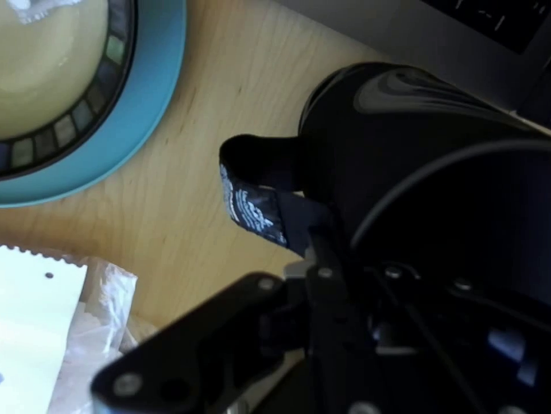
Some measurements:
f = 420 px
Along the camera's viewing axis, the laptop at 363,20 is 0.288 metres out.
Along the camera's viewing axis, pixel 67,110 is 0.242 metres out.
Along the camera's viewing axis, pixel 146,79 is 0.268 metres out.
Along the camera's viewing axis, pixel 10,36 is 0.241 metres out.
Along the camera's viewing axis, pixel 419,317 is 0.099 metres out.
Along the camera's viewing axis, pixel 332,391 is 0.074 metres out.
